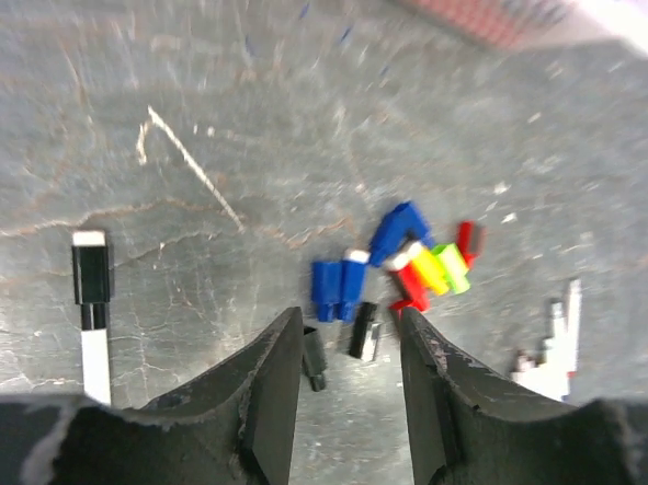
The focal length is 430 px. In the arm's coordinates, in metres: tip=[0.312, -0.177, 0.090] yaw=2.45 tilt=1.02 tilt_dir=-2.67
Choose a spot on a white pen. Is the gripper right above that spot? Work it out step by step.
White pen: at (91, 257)
Where the gripper would land: (263, 302)
Offset right in the image ≈ -0.077 m
Offset up in the image ≈ 0.022 m
Image right, in the arm's axes = (cos(yaw), sin(yaw)) = (cos(2.45), sin(2.45)) = (-0.770, 0.638)
Image up, in the arm's axes = (-sin(yaw), cos(yaw)) = (-0.638, -0.770)
Move = offset right × image right + offset up × image up = -0.077 × (-0.770, 0.638) + 0.022 × (-0.638, -0.770) = (0.045, -0.066) m
Goal = tip + move = (0.312, -0.177) + (0.045, -0.066) = (0.357, -0.243) m
Distance to move = √(0.045² + (-0.066)²) = 0.080 m
Lined up (within 0.02 m)? 0.080 ≥ 0.02, so no
